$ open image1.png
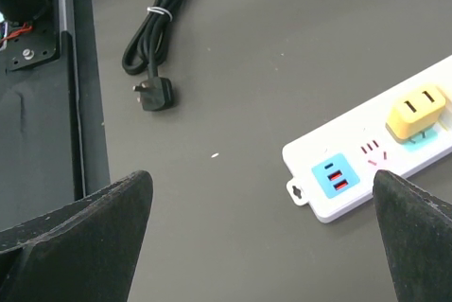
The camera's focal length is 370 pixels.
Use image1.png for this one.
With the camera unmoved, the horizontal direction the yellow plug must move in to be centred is left.
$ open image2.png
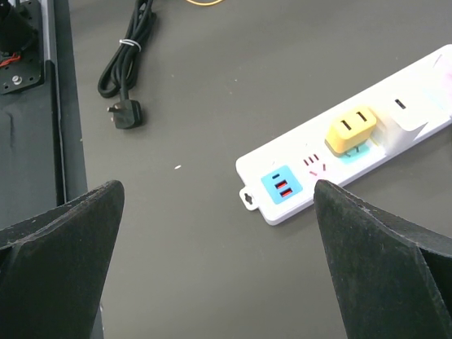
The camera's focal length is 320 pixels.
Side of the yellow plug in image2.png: right.
